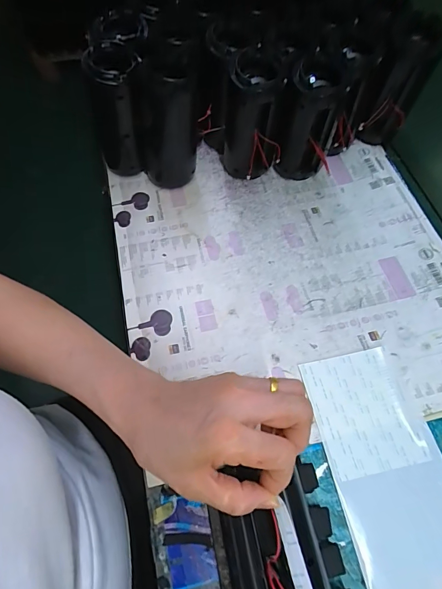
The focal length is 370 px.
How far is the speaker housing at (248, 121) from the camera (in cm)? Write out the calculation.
Edges: (259, 49), (247, 178)
Real span ≈ 15.8 cm
Span in pixels = sqrt((259 - 247)^2 + (178 - 49)^2) = 130 px
Distance = focal length * real span / span in pixels = 370 * 15.8 / 130 = 45.0 cm
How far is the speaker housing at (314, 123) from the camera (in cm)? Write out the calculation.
Edges: (329, 52), (285, 179)
Real span ≈ 16.2 cm
Span in pixels = sqrt((329 - 285)^2 + (179 - 52)^2) = 134 px
Distance = focal length * real span / span in pixels = 370 * 16.2 / 134 = 44.7 cm
